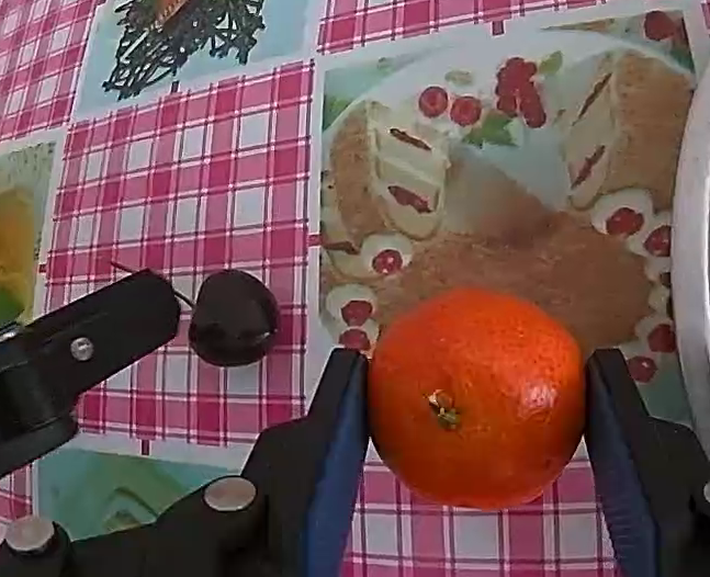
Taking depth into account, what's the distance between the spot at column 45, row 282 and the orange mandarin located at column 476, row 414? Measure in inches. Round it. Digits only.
8

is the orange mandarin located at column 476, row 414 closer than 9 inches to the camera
Yep

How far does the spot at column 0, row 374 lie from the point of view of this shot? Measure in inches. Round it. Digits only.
4

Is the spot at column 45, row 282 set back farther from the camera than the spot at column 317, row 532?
Yep

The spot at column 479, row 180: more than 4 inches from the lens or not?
Yep

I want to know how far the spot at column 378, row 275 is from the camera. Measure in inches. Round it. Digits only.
8

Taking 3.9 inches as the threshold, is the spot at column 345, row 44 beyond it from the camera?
Yep

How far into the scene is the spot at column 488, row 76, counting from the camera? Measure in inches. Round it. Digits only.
7

